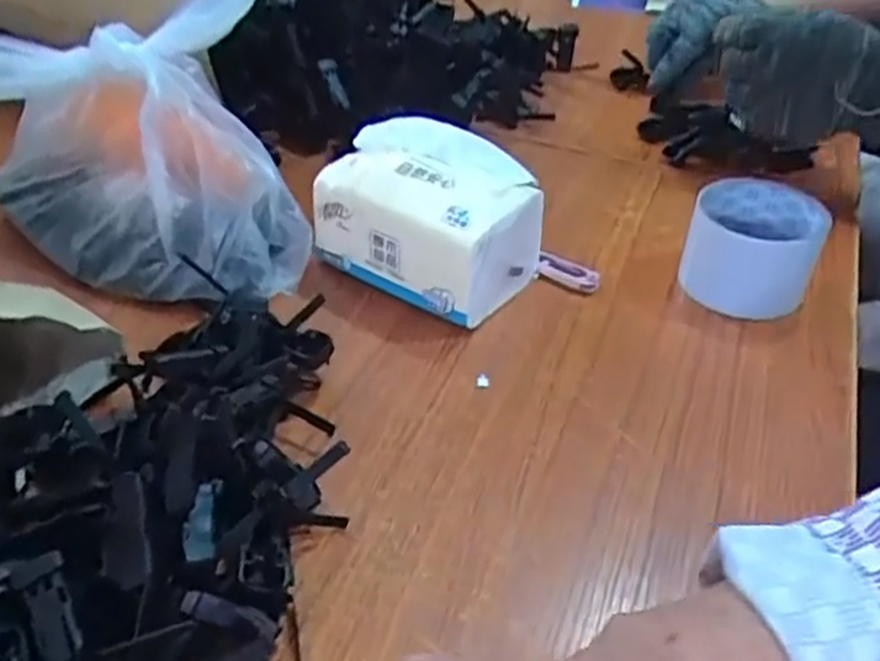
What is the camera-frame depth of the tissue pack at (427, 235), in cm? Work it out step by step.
Edge pixels: (320, 171), (536, 271)
True size across the line of sight: about 16.5 cm
Size in the image = sqrt((536 - 320)^2 + (271 - 171)^2) = 238 px
Focal length: about 780 px
Depth = focal length * true size / size in the image = 780 * 16.5 / 238 = 54.1 cm
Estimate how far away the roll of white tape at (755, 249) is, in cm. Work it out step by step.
Edge pixels: (775, 181), (730, 317)
True size across the line of sight: about 9.9 cm
Size in the image = sqrt((775 - 730)^2 + (317 - 181)^2) = 143 px
Depth = focal length * true size / size in the image = 780 * 9.9 / 143 = 54.0 cm
